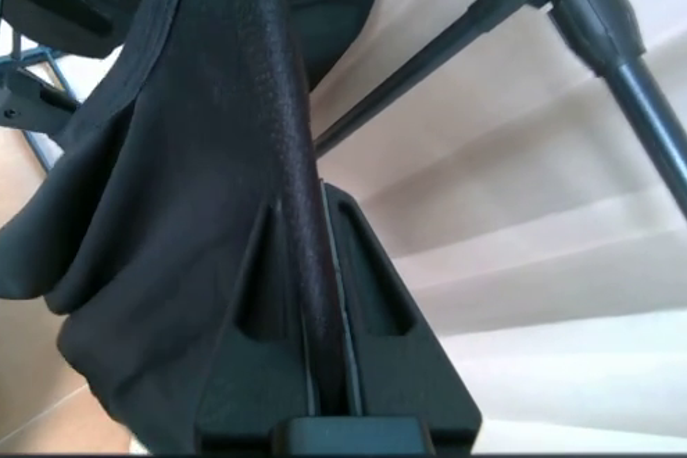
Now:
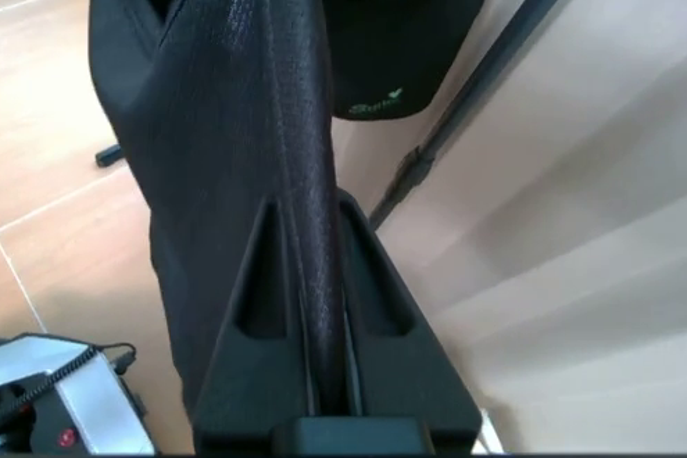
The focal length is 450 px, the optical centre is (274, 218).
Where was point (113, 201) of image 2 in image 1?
out of view
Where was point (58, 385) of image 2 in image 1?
out of view
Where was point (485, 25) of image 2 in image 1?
[363, 55]
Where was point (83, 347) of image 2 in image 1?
out of view
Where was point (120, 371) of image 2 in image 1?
out of view
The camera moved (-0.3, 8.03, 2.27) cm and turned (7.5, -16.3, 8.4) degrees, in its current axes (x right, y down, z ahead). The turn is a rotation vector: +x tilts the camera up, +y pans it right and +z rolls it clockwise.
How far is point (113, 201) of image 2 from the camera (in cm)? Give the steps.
Match in image 1: out of view, so can't triangulate
Depth ≈ 128.6 cm
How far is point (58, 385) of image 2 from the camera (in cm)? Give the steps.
Match in image 1: out of view, so can't triangulate
Depth ≈ 85.0 cm
